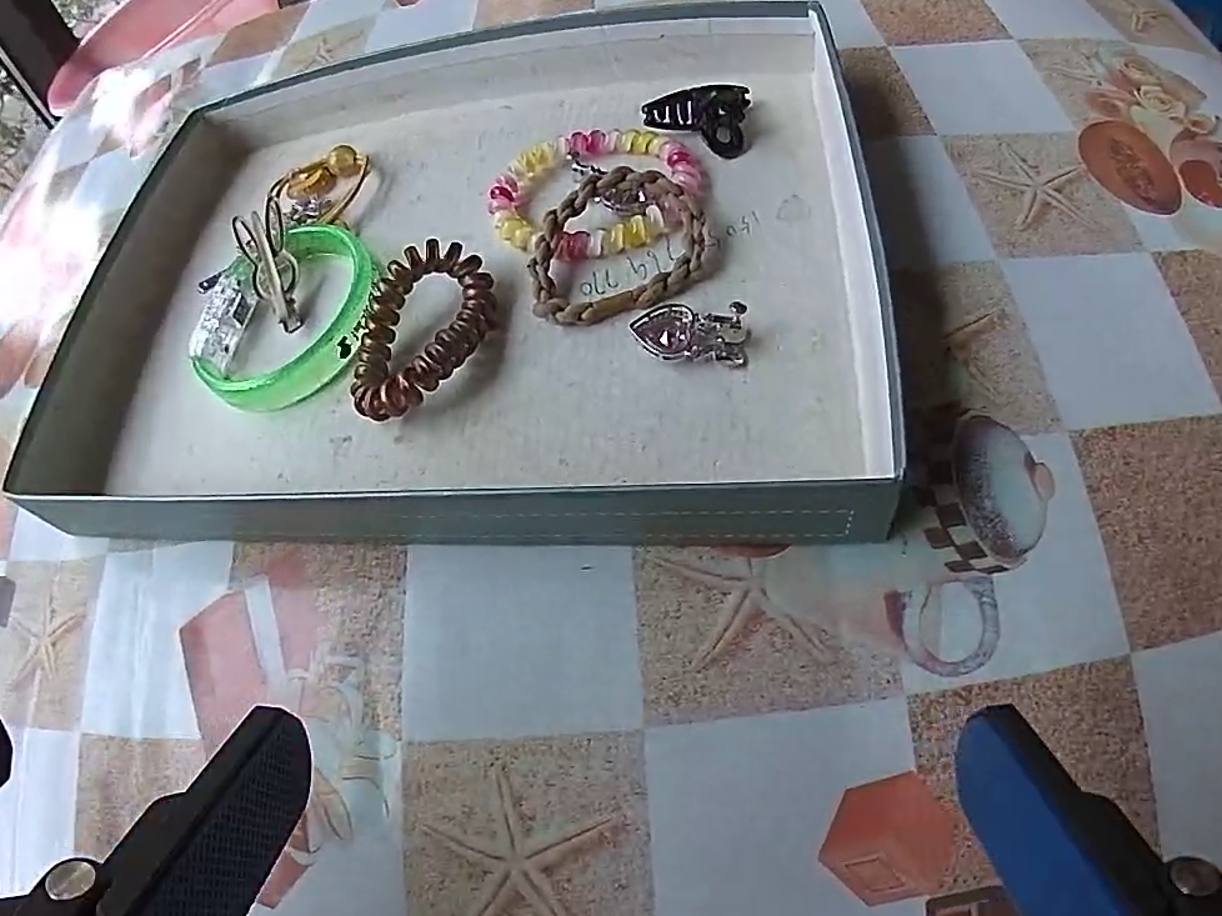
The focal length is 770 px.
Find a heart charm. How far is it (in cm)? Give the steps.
Location: (680, 334)
Endpoints: (632, 334), (749, 334)
Size in pixels = 749 - 632 = 117 px
Physical size ≈ 3.3 cm
Depth = focal length · physical size / size in pixels = 770 · 3.3 / 117 = 21.7 cm
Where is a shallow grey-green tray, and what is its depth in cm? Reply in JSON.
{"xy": [454, 512], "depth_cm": 18.6}
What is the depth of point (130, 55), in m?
0.881
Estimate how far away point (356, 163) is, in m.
0.284
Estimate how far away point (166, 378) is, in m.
0.259
